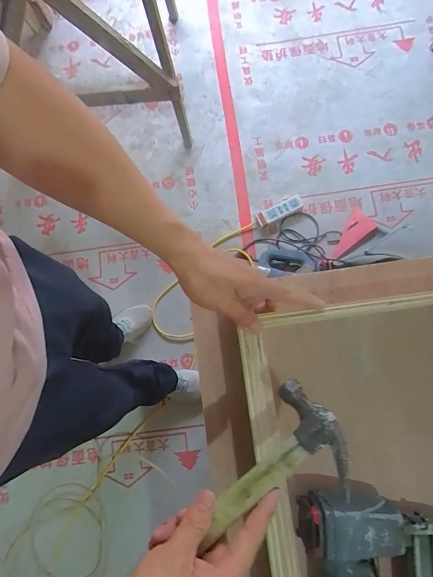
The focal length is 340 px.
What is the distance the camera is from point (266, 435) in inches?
14.74

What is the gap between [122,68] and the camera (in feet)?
4.52

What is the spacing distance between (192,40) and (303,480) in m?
1.61

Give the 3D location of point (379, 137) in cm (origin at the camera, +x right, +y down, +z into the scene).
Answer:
(64.7, -60.1, 133.5)

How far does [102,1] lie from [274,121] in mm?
884

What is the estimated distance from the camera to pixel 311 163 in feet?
4.34

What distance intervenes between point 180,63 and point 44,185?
4.625 feet

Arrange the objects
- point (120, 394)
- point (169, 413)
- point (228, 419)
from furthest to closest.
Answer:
1. point (169, 413)
2. point (120, 394)
3. point (228, 419)

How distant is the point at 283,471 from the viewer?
1.025 ft

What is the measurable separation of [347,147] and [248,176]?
41.3 centimetres

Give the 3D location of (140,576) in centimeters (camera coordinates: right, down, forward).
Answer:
(-5.9, 22.2, 25.9)

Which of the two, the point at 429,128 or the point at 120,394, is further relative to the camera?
the point at 429,128

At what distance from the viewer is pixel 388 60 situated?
4.623 ft

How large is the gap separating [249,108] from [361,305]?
124.0 cm

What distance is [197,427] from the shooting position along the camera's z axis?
115.8 cm

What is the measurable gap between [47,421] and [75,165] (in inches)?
15.47

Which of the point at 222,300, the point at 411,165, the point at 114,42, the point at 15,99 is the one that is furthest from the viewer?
the point at 411,165

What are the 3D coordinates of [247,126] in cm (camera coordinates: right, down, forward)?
(12.7, -65.6, 136.2)

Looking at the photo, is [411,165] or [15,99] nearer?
[15,99]

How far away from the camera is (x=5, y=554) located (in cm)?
115.6

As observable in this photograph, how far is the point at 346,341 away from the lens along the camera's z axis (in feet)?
1.50

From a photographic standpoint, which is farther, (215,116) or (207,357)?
(215,116)

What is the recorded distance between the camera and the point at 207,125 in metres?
1.37
